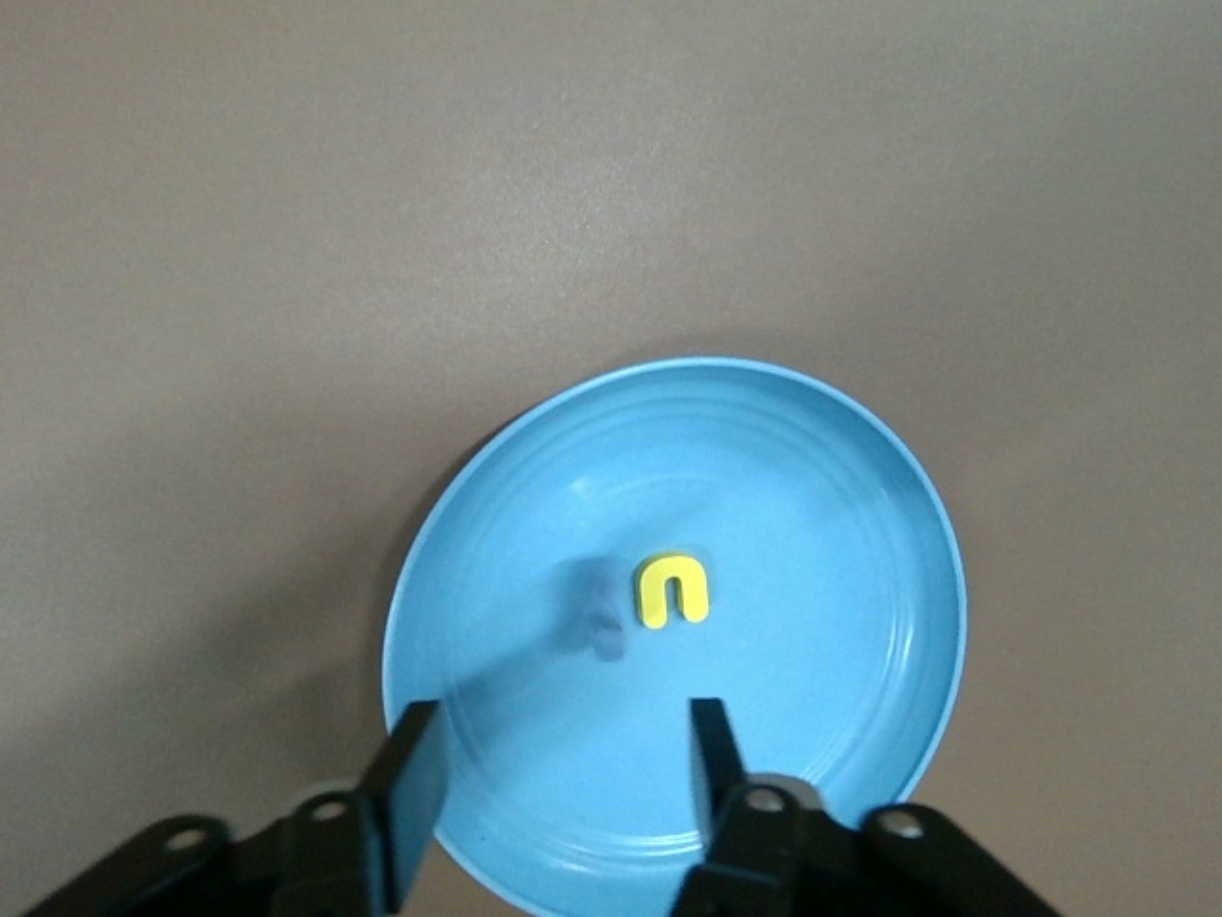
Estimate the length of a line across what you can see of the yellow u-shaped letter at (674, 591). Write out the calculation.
True size ≈ 2.4 cm
Opposite edges: (638, 591), (707, 591)
Apparent size = 707 − 638 = 69 px
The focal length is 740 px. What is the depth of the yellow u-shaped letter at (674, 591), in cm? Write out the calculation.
Depth = focal length × true size ÷ apparent size = 740 × 2.4 ÷ 69 = 25.7 cm
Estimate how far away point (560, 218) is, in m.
0.24
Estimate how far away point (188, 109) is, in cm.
21.2
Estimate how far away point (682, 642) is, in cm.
26.1
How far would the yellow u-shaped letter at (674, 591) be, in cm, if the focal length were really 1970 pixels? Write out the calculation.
Depth = focal length × true size ÷ apparent size = 1970 × 2.4 ÷ 69 = 68.5 cm
